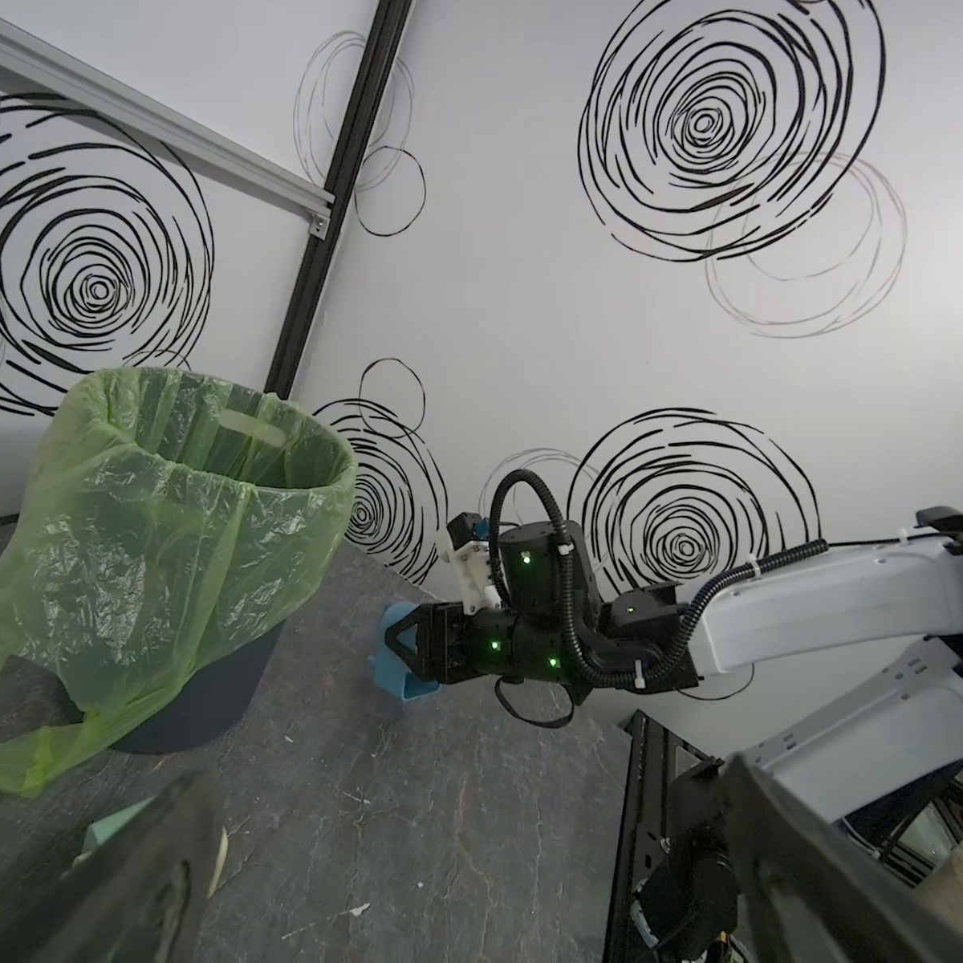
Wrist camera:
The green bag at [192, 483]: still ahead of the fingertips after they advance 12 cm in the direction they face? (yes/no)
Yes
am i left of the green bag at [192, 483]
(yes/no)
No
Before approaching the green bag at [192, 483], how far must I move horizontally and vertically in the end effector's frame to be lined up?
Left by 16.9 cm; down by 5.9 cm
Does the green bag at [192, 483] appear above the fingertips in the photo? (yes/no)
Yes
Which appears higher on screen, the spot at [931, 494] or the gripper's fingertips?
The spot at [931, 494]
